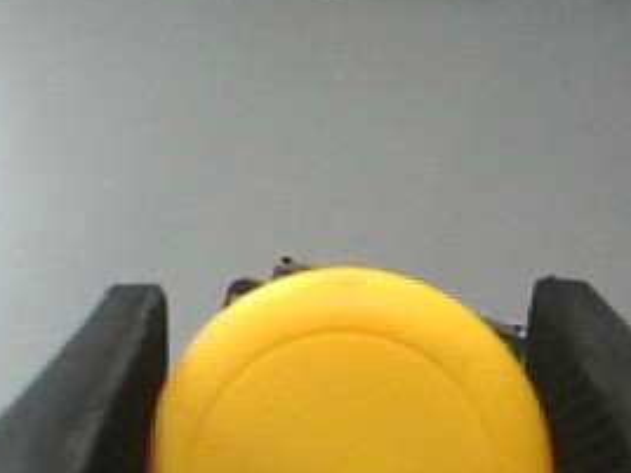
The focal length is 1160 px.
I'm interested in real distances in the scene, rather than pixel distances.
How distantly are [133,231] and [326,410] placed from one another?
180.6 centimetres

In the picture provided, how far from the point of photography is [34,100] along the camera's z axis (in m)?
2.22

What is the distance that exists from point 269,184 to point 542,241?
467 millimetres

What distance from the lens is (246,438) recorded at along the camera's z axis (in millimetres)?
105

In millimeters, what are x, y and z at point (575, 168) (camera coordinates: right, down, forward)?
(457, -119, 2043)

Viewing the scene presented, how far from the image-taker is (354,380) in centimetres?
10.4

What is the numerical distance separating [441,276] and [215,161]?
1.592ft

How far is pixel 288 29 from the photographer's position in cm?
245.4

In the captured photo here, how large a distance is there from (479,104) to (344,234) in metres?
0.49

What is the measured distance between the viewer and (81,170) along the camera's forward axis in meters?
2.02

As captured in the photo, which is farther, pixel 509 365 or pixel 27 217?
pixel 27 217

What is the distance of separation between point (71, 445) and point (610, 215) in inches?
75.50

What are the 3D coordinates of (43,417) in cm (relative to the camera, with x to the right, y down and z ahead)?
(-2.1, 1.4, 9.2)

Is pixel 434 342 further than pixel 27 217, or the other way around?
pixel 27 217

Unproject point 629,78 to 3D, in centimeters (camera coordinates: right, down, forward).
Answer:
(62.9, -31.4, 230.2)

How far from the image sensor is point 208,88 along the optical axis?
88.70 inches

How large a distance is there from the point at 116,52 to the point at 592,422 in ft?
7.67

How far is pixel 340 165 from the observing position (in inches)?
80.38

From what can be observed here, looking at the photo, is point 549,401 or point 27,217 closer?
point 549,401

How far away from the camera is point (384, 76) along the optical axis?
230.1 centimetres

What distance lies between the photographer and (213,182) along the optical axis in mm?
2000
